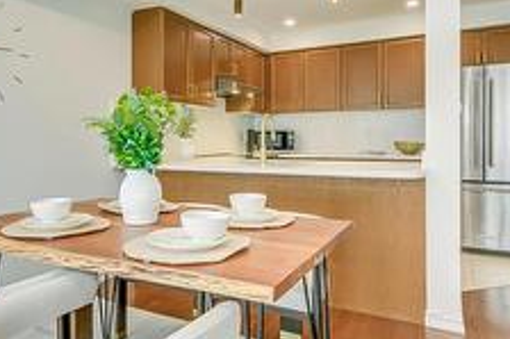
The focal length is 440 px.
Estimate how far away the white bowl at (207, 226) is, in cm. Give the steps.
Edge pixels: (179, 219), (229, 225)
Real size ≈ 15.8 cm
Apparent size = √((229 - 179)² + (225 - 219)²) = 50 px
Depth = focal length × real size / apparent size = 440 × 15.8 / 50 = 139.0 cm
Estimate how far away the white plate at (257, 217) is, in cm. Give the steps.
Edge pixels: (230, 218), (279, 215)
Real size ≈ 19.6 cm
Apparent size = √((279 - 230)² + (218 - 215)²) = 49 px
Depth = focal length × real size / apparent size = 440 × 19.6 / 49 = 176.0 cm
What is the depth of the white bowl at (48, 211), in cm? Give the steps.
Edge pixels: (30, 211), (72, 208)
Real size ≈ 16.8 cm
Apparent size = √((72 - 30)² + (211 - 208)²) = 42 px
Depth = focal length × real size / apparent size = 440 × 16.8 / 42 = 176.0 cm
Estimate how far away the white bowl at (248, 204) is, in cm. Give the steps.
Edge pixels: (229, 206), (267, 206)
Real size ≈ 15.8 cm
Apparent size = 267 - 229 = 38 px
Depth = focal length × real size / apparent size = 440 × 15.8 / 38 = 182.9 cm
